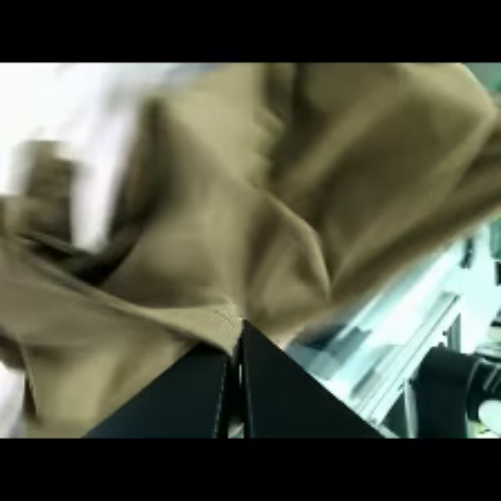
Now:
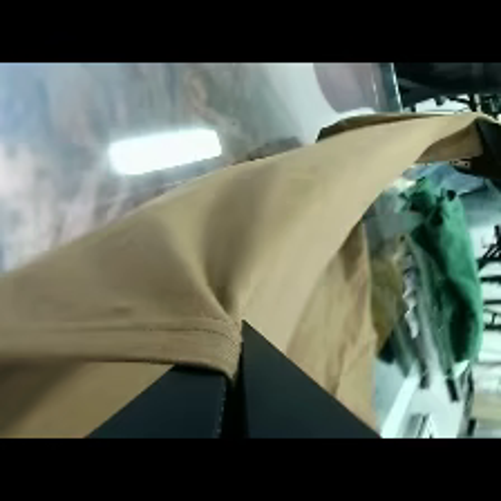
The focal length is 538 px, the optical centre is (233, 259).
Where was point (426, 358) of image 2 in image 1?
[474, 237]
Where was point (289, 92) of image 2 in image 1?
out of view
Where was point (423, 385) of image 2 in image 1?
[465, 264]
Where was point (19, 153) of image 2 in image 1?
out of view
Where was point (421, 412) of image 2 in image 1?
[454, 291]
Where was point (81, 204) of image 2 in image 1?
out of view
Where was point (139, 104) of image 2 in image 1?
out of view
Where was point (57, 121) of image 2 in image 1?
out of view
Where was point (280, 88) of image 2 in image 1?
out of view
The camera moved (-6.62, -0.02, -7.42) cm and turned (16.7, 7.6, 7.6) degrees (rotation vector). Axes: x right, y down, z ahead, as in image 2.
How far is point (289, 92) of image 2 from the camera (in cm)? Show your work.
Same point in image 1: out of view, so can't triangulate
Depth ≈ 69.4 cm
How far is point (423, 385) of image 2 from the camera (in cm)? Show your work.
Same point in image 1: (465, 264)
Lens distortion: small
With the camera's turn undone = (465, 264) rotated by (-16.7, -7.6, -7.6) degrees = (400, 395)
Parallax in x = 400 - 423 = -23 px
Pixels from centre = 400 - 233 = 167 px
Depth = (focal length · move right - pixels from centre · move ahead) / parallax = (538 · (-6.62) - 167 · (-7.42)) / (-23) = (-3561.56 - (-1239.14)) / (-23) = -2322.42 / (-23) = 101.0 cm
